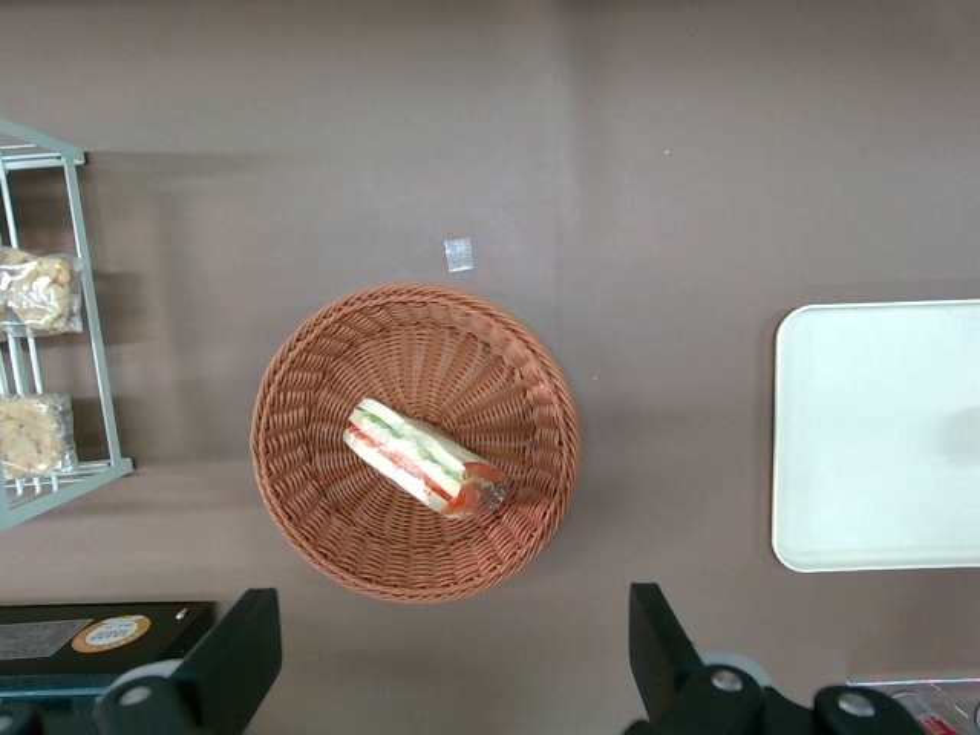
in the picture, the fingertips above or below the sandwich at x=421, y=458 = below
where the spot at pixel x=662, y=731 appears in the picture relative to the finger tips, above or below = below
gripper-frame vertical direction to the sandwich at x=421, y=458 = down
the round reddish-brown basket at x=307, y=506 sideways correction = left: 16cm
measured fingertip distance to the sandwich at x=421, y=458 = 33cm
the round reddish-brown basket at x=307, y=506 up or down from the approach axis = down
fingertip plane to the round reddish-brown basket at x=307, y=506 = 38cm
